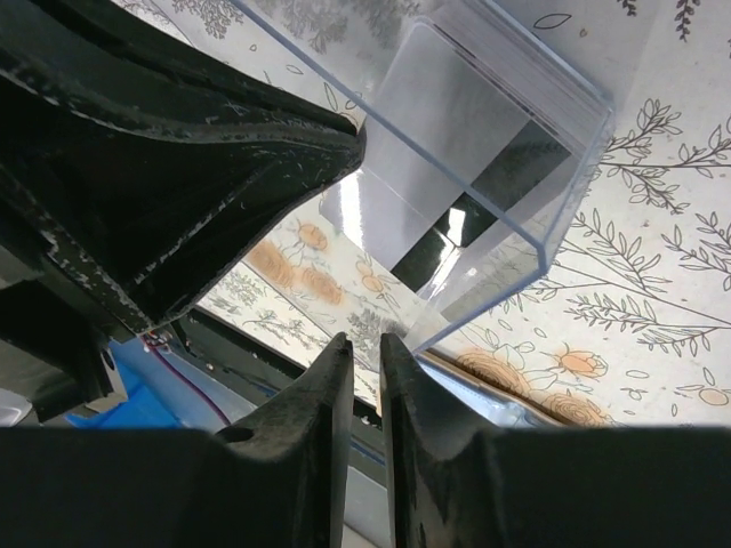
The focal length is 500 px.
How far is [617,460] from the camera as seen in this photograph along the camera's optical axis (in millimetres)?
32

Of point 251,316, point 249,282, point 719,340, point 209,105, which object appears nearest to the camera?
point 209,105

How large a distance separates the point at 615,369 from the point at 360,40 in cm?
15.8

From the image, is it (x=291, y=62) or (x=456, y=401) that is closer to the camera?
(x=456, y=401)

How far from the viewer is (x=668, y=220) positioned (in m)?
0.144

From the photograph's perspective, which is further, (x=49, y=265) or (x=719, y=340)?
(x=719, y=340)

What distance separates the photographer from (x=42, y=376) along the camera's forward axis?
0.100 metres

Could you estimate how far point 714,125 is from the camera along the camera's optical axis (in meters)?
0.122

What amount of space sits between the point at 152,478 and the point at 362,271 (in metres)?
0.220

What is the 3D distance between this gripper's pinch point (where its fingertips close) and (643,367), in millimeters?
115

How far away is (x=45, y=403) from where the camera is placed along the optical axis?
105 mm

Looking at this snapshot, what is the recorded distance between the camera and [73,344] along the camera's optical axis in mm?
109

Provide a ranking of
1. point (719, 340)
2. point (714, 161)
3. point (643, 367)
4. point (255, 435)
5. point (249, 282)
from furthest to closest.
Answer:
point (249, 282) → point (643, 367) → point (719, 340) → point (714, 161) → point (255, 435)

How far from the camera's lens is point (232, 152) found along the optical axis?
0.371ft

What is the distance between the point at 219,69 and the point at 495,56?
70 millimetres

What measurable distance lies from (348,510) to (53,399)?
0.596 metres

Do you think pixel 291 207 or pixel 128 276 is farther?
pixel 291 207

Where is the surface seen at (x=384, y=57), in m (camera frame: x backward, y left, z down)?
(-0.161, -0.006, -0.070)

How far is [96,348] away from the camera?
0.112m

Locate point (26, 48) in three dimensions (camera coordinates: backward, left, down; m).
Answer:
(-0.063, 0.043, -0.029)

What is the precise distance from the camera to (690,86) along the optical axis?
0.119 m

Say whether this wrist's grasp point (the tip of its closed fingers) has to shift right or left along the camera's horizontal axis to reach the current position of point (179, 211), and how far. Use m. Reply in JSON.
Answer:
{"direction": "left", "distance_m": 0.044}

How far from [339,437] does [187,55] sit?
0.294ft

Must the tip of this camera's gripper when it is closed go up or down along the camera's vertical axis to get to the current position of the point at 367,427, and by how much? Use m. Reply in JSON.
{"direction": "down", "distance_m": 0.104}

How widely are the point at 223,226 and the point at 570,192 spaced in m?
0.091

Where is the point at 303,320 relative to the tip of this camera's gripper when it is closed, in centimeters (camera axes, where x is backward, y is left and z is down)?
(-18.0, 4.2, 1.1)

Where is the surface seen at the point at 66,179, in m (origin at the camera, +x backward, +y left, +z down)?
(-0.092, 0.056, -0.018)
